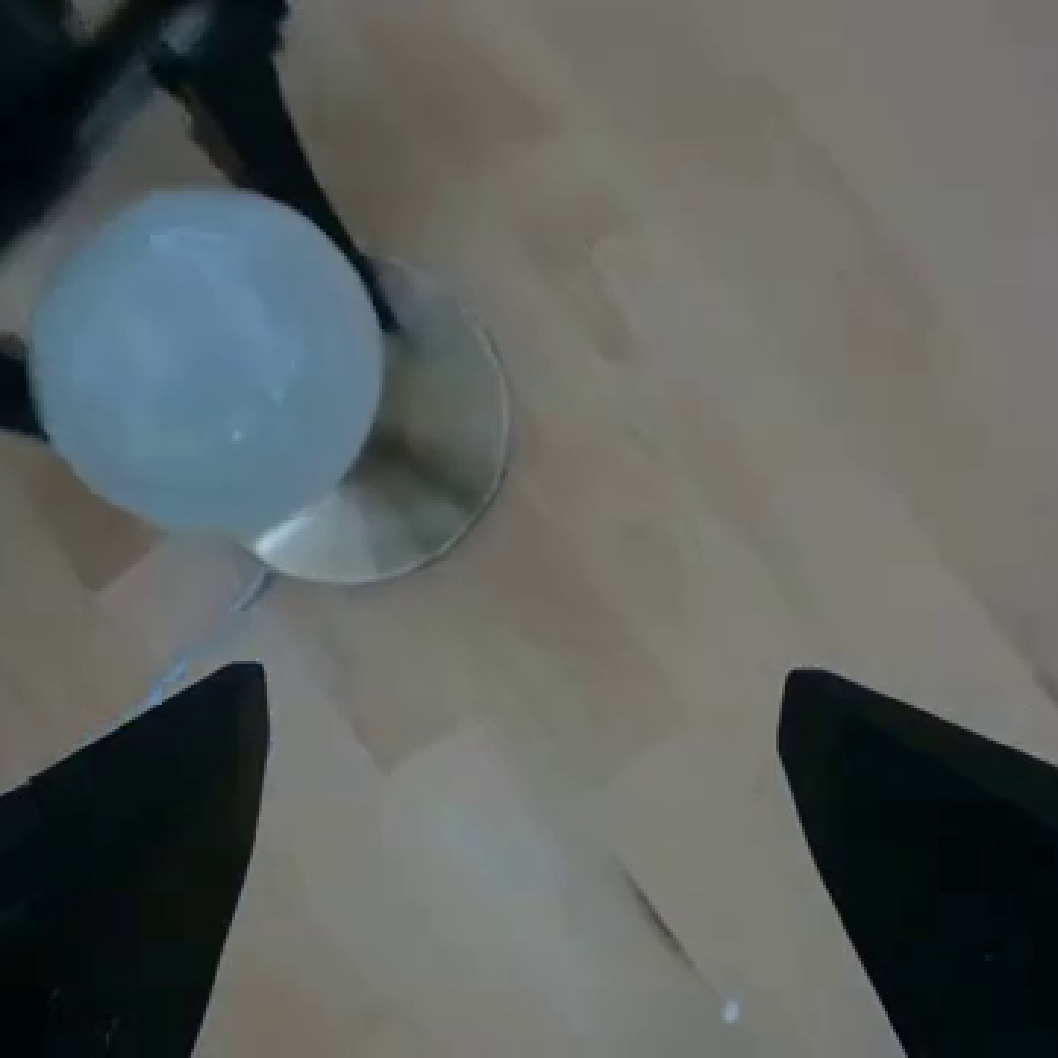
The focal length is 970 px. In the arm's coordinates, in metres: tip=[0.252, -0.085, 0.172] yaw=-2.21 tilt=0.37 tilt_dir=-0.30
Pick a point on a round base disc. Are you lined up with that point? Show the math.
Round base disc: at (421, 486)
Where the gripper would land: (541, 587)
Gap right in the picture ≈ -0.036 m
Gap up in the picture ≈ 0.030 m
Picture right, in the arm's axes = (cos(yaw), sin(yaw)) = (cos(-2.21), sin(-2.21)) = (-0.597, -0.803)
Picture up, in the arm's axes = (-sin(yaw), cos(yaw)) = (0.803, -0.597)
Move = gap right × picture right + gap up × picture up = -0.036 × (-0.597, -0.803) + 0.030 × (0.803, -0.597) = (0.046, 0.011) m
New position = tip + move = (0.252, -0.085) + (0.046, 0.011) = (0.298, -0.074) m
Distance to move = √(0.046² + 0.011²) = 0.047 m
Lined up (within 0.02 m)? 0.047 ≥ 0.02, so no
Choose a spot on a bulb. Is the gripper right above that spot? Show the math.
Bulb: at (207, 362)
Where the gripper would land: (541, 587)
Gap right in the picture ≈ -0.053 m
Gap up in the picture ≈ 0.046 m
Picture right, in the arm's axes = (cos(yaw), sin(yaw)) = (cos(-2.21), sin(-2.21)) = (-0.597, -0.803)
Picture up, in the arm's axes = (-sin(yaw), cos(yaw)) = (0.803, -0.597)
Move = gap right × picture right + gap up × picture up = -0.053 × (-0.597, -0.803) + 0.046 × (0.803, -0.597) = (0.069, 0.015) m
New position = tip + move = (0.252, -0.085) + (0.069, 0.015) = (0.321, -0.070) m
Distance to move = √(0.069² + 0.015²) = 0.071 m
Lined up (within 0.02 m)? 0.071 ≥ 0.02, so no
